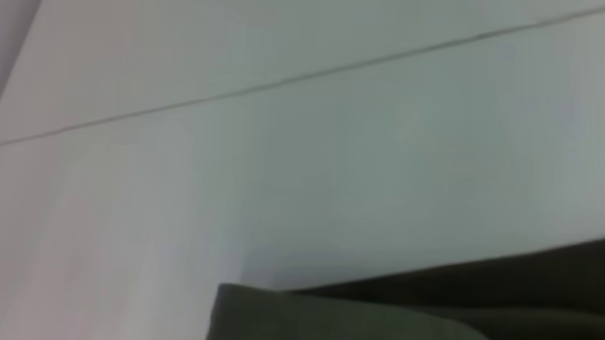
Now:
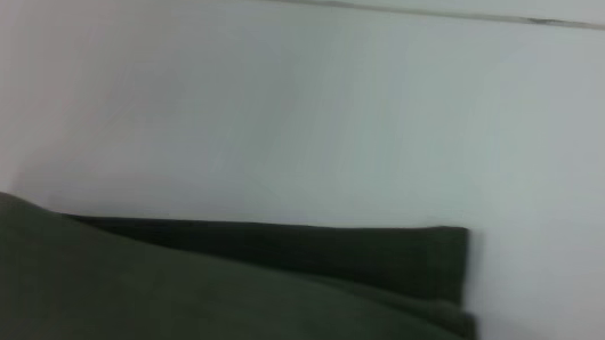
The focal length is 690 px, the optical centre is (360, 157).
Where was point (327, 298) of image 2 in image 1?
[535, 329]
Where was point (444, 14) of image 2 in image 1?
[594, 10]
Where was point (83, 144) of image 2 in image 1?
[293, 226]
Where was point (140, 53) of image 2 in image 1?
[323, 133]
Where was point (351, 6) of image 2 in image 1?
[497, 32]
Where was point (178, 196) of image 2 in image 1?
[379, 256]
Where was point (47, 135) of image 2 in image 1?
[264, 226]
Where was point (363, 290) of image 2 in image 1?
[572, 314]
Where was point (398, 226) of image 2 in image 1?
[594, 240]
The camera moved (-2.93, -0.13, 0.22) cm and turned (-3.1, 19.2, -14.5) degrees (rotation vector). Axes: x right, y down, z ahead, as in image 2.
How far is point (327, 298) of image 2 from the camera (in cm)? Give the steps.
Match in image 1: (535, 329)
Lens distortion: small
Without the rotation = (535, 329) rotated by (3.1, -19.2, 14.5) degrees = (259, 296)
Disparity in x = 259 - 327 = -68 px
Pixels from centre = 259 - 360 = -101 px
Depth = (focal length × move right - pixels from centre × move ahead) / disparity = (690 × (-2.93) - (-101) × 0.22) / (-68) = (-2021.7 - (-22.22)) / (-68) = -1999.48 / (-68) = 29.4 cm
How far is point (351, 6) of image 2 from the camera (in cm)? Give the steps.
Match in image 1: (497, 32)
Lens distortion: small
Without the rotation = (497, 32) rotated by (3.1, -19.2, 14.5) degrees = (298, 5)
Disparity in x = 298 - 351 = -53 px
Pixels from centre = 298 - 360 = -62 px
Depth = (focal length × move right - pixels from centre × move ahead) / disparity = (690 × (-2.93) - (-62) × 0.22) / (-53) = (-2021.7 - (-13.64)) / (-53) = -2008.06 / (-53) = 37.9 cm
